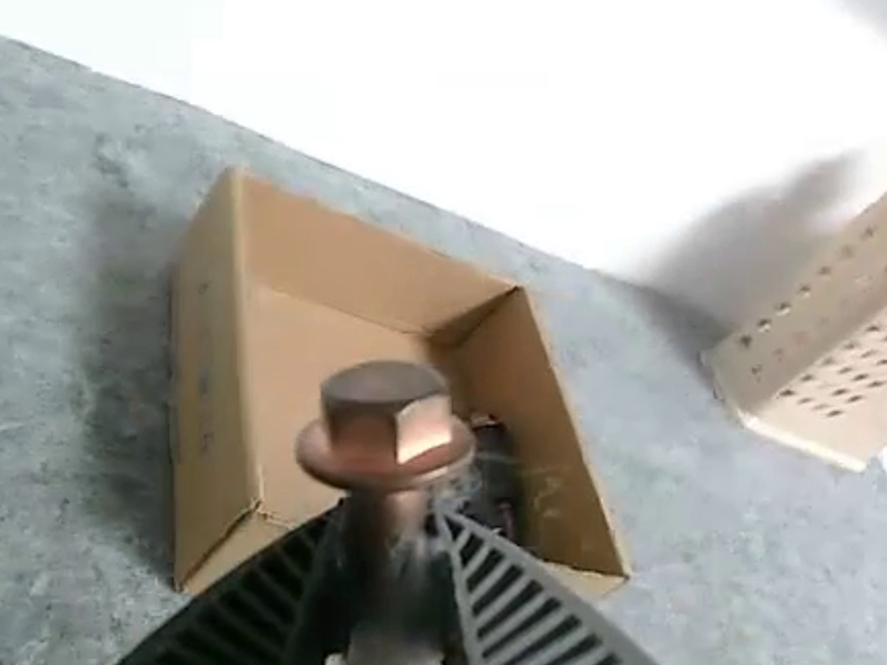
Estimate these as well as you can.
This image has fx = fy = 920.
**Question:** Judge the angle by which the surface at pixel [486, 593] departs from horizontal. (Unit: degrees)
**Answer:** 43°

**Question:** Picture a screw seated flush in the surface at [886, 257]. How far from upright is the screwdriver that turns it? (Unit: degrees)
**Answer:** 89°

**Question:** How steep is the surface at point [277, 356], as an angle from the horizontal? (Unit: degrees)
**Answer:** 2°

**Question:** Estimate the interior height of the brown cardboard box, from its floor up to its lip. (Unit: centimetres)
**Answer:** 5.0 centimetres

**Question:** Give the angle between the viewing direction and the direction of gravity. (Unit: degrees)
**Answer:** 60°

